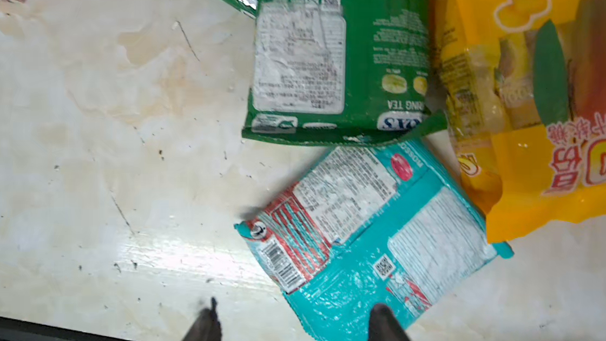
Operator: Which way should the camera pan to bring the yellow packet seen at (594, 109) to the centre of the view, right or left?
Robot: right
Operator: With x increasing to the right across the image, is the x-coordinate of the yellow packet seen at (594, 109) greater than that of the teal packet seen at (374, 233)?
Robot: yes
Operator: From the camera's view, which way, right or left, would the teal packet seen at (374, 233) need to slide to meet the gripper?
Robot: left
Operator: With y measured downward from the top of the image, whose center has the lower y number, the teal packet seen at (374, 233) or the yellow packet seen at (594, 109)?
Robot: the yellow packet
